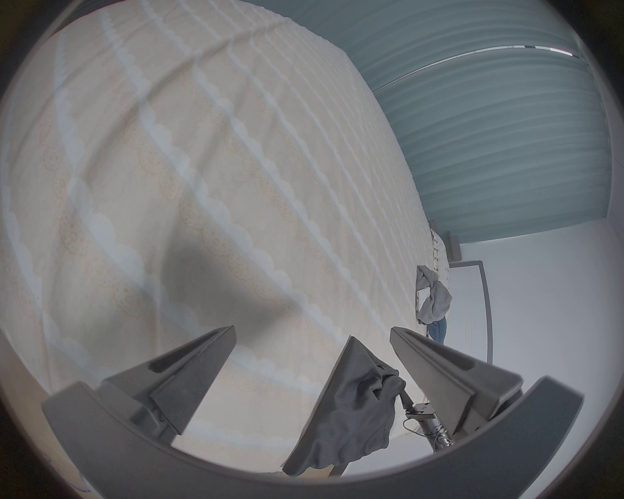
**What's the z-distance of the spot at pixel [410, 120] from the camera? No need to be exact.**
Approx. 97 cm.

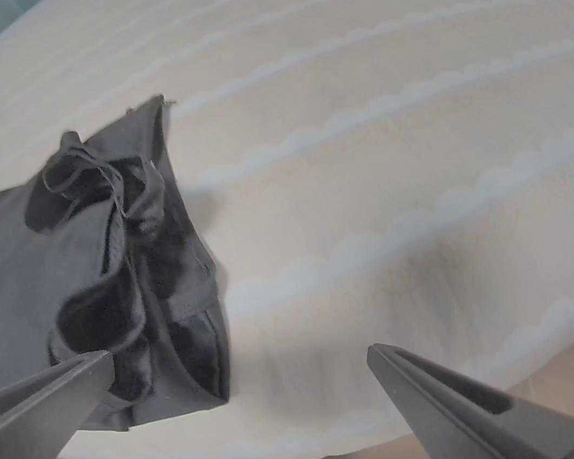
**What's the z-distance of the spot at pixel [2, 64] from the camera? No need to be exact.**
Approx. 40 cm.

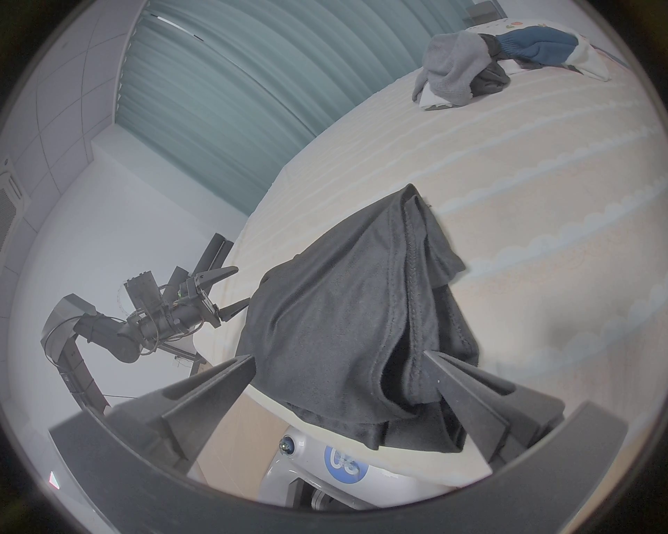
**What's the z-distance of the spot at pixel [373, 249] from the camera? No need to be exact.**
Approx. 18 cm.

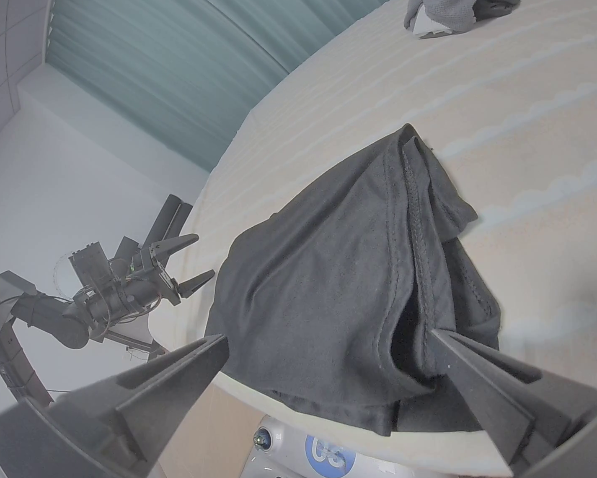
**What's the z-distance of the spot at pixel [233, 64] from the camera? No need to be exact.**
Approx. 134 cm.

